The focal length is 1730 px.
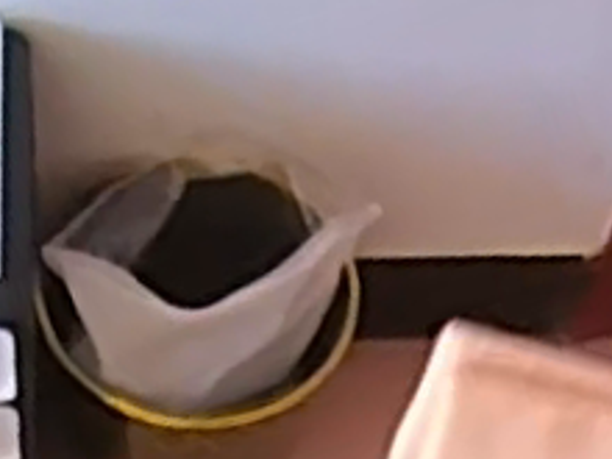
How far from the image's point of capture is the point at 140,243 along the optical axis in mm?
1214

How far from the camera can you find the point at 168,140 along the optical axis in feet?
4.247

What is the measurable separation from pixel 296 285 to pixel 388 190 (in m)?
0.269

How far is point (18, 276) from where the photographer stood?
3.503 feet

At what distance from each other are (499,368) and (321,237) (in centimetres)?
102.8

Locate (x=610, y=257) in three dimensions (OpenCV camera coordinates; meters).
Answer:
(0.253, 0.023, 1.484)

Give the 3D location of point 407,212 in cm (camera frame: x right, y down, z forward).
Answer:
(8.3, -1.4, 145.4)

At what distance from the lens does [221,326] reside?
1198mm

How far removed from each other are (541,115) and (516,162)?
0.044 metres

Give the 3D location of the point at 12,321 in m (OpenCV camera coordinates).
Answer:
(-0.181, 0.057, 1.059)

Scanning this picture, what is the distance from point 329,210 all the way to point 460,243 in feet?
0.723

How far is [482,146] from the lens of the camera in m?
1.447

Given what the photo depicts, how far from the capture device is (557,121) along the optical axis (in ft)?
4.741

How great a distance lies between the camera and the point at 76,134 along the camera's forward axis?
4.145 feet

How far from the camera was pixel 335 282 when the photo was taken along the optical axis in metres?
1.266

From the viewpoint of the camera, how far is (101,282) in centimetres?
118.3

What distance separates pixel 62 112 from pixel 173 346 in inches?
7.92
